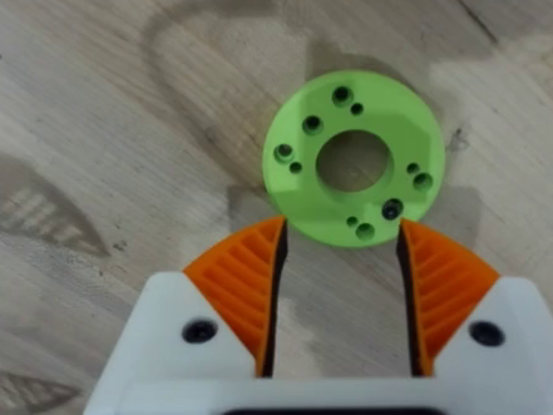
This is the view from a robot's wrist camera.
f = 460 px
<question>Estimate depth: the vegetable located at (354, 159).</question>
<answer>Roughly 235 mm.</answer>
<question>For my depth test, please say which of the spot at pixel (200, 230) and the spot at pixel (513, 73) is the farther object.</question>
<answer>I'd go with the spot at pixel (200, 230).</answer>
<question>For this photo, is the spot at pixel (413, 110) or the spot at pixel (107, 120) closer to the camera?</question>
<answer>That's the spot at pixel (413, 110).</answer>
<question>Can you tell me which is farther away, the spot at pixel (351, 210) or the spot at pixel (321, 360)?</question>
<answer>That's the spot at pixel (321, 360).</answer>
<question>what depth is the spot at pixel (428, 112) at</question>
<answer>206 mm or so.</answer>
<question>I need the actual distance from the spot at pixel (413, 110) to the vegetable located at (354, 159), not the on-screen one.</question>
<answer>approx 42 mm</answer>
